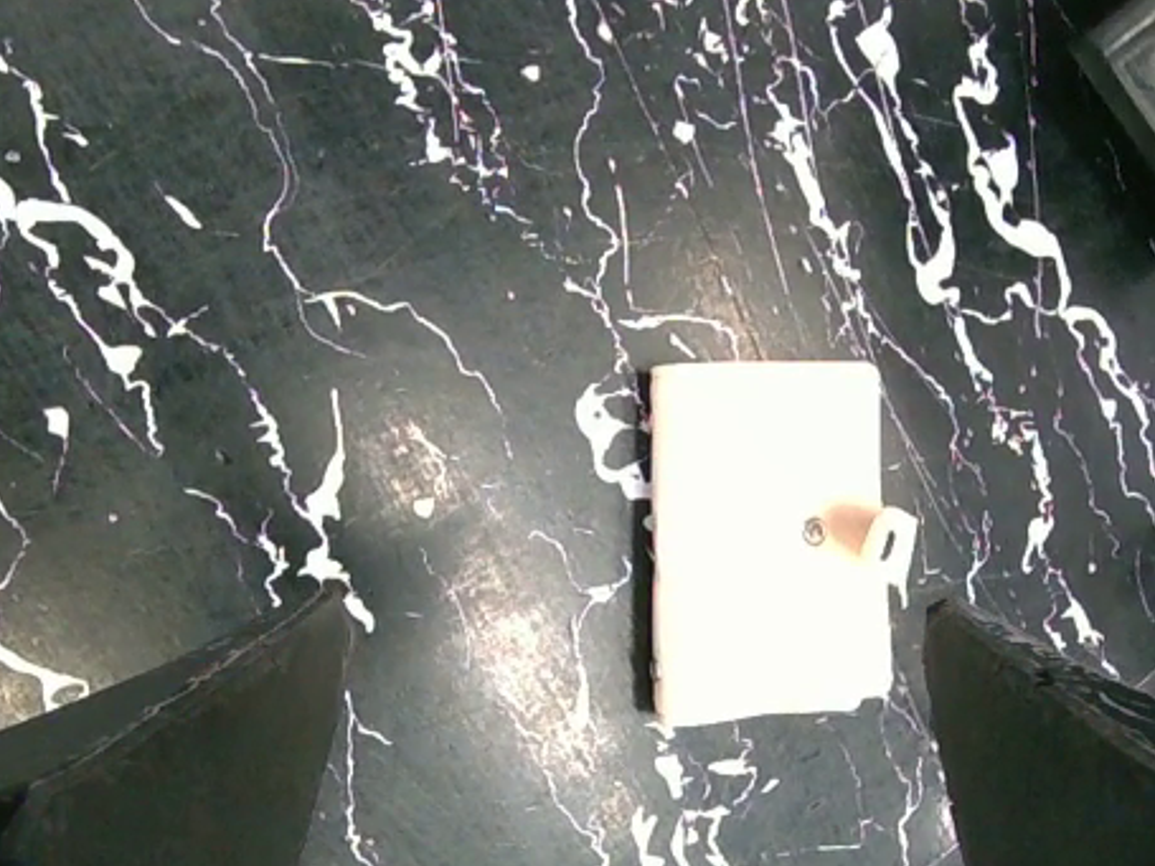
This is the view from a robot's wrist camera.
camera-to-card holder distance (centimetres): 29.5
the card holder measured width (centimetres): 8.4
